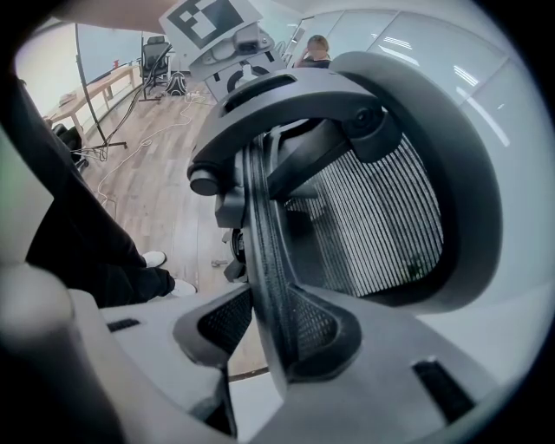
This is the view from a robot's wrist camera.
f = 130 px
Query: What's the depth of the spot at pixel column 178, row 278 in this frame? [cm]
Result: About 78.4 cm
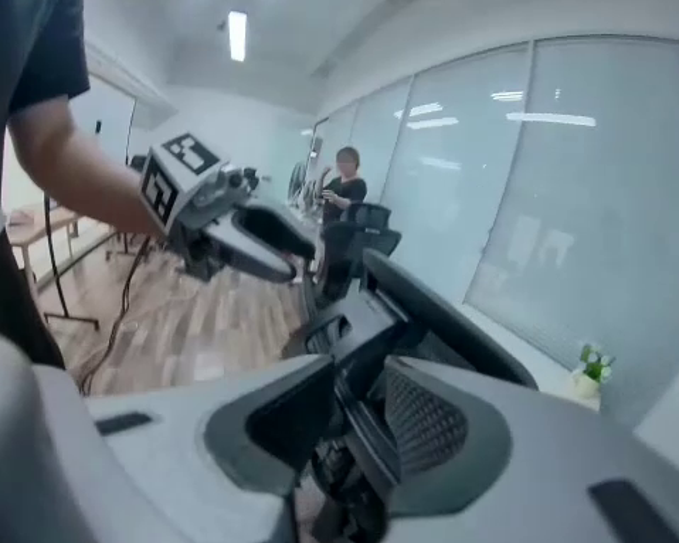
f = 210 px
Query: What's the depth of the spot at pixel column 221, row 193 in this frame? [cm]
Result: About 21.0 cm
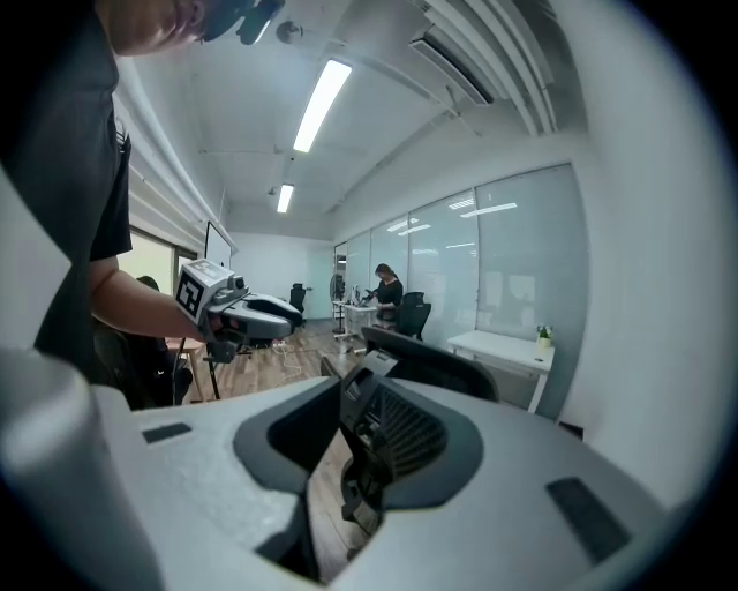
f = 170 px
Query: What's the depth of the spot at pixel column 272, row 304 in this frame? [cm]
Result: About 24.0 cm
